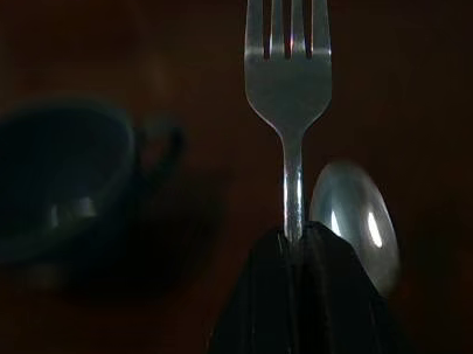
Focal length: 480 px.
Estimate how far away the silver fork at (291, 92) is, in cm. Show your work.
True span ≈ 2.2 cm
Edge pixels: (246, 95), (330, 91)
Span in the image = √((330 - 246)² + (95 - 91)²) = 84 px
Depth = focal length × true span / span in the image = 480 × 2.2 / 84 = 12.6 cm
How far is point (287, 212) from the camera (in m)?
0.11
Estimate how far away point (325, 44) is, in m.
0.13
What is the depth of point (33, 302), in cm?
27.8
